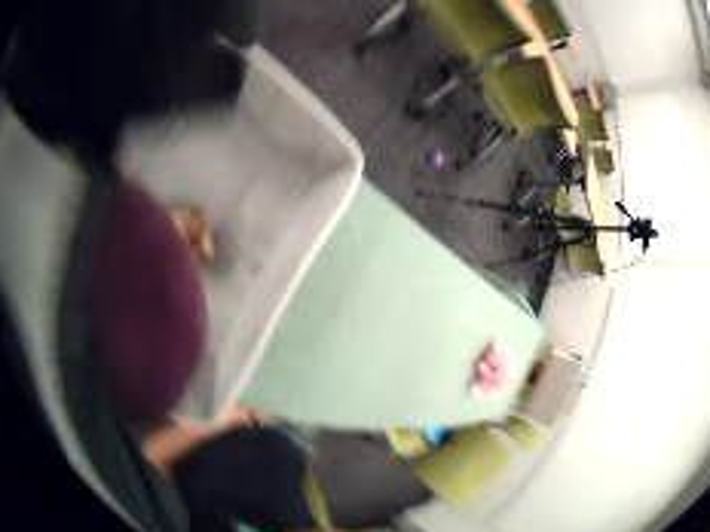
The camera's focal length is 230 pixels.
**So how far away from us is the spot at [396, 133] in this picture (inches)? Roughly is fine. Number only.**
45

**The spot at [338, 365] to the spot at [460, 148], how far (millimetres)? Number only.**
1478

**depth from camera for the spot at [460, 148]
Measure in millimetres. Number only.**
1282

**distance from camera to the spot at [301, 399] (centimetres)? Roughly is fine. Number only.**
38

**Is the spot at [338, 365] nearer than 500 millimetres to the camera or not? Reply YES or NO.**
YES

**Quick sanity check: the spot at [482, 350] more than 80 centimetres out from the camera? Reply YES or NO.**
NO

